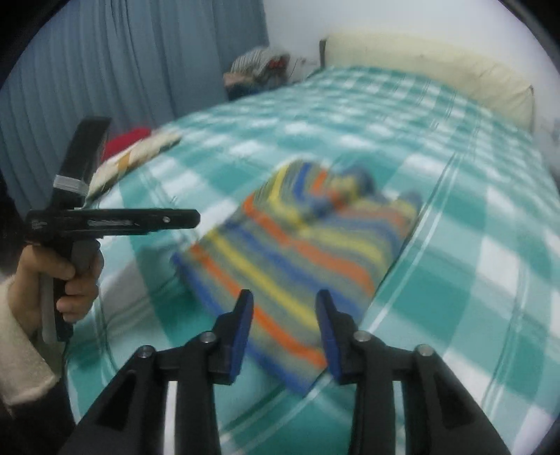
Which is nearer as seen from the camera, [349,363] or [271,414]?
[349,363]

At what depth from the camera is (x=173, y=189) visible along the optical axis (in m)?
0.37

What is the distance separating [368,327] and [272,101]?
3.777ft

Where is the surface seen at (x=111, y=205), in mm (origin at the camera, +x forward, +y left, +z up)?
(385, 403, 80)

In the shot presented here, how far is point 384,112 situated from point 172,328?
940mm

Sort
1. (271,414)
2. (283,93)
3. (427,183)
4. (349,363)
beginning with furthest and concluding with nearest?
(283,93)
(427,183)
(271,414)
(349,363)

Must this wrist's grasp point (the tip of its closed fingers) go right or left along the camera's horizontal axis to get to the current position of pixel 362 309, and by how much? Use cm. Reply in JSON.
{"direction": "right", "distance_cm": 6.8}

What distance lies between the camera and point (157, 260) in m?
0.24

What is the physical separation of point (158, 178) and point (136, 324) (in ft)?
1.21

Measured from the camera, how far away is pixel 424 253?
0.648 feet

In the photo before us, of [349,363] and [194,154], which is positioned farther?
[194,154]

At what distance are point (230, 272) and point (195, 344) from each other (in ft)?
0.47

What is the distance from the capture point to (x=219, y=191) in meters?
0.34

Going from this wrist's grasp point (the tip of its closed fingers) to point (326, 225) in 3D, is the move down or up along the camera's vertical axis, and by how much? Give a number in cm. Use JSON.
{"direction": "up", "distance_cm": 5.2}

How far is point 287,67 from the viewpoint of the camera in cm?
168.4

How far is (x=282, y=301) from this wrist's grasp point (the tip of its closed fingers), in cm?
6.0

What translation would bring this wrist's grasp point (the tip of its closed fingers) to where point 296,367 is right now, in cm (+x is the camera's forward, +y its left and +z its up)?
(1.5, -1.0, -6.1)

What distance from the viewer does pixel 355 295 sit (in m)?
0.17

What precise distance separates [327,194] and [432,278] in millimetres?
158

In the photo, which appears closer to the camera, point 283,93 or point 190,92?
point 283,93

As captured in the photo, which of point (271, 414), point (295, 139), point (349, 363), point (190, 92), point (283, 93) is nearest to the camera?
point (349, 363)

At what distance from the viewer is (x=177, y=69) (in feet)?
3.98

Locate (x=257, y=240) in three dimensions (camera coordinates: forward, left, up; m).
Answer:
(0.235, 0.028, -0.001)

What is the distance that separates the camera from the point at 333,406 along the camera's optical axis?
11.8 cm

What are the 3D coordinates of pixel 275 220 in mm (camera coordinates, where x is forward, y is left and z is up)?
(248, 8, 23)

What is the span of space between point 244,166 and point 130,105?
1.65 metres

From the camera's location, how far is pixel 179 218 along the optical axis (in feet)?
0.57
